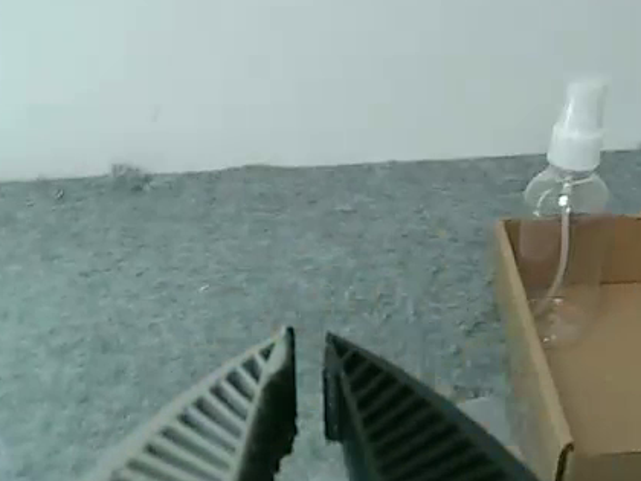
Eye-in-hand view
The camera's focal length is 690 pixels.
Comparing point (x=537, y=205) and point (x=194, y=63), the smaller distance from the camera belongs to point (x=537, y=205).
Measured in 3D, the distance from point (x=194, y=63) to point (x=635, y=223) is 32.2cm.
Of point (x=635, y=223) and point (x=367, y=103), the one nearer the lens is point (x=635, y=223).
Point (x=528, y=440) sits 30.3cm from the camera.
The distance from the camera to point (x=136, y=220) is 51.1cm.
